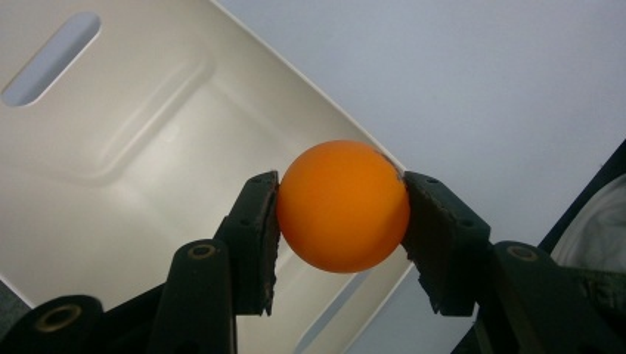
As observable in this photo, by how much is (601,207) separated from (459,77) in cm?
28.2

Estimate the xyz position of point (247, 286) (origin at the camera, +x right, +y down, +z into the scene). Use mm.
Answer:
(-15, 25, 74)

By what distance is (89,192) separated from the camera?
304 millimetres

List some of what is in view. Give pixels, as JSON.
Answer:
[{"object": "orange ball", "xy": [343, 205]}]

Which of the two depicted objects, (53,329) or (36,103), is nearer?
(53,329)

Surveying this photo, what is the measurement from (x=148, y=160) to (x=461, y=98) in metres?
0.316

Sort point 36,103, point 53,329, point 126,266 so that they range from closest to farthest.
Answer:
1. point 53,329
2. point 36,103
3. point 126,266

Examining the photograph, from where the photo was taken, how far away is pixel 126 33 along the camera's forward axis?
0.254 meters

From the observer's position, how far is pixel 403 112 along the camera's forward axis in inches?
12.58

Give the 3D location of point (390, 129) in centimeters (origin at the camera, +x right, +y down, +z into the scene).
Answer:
(7.7, -4.8, 31.9)

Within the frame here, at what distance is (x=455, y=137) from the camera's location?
318mm

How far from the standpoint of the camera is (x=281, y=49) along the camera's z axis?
0.323m

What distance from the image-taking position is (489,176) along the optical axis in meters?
0.317

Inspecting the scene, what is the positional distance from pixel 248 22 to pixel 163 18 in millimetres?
80

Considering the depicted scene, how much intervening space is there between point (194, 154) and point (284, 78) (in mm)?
116

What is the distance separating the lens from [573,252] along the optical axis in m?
0.414

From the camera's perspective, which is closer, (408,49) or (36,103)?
(36,103)

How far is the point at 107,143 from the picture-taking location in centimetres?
30.5
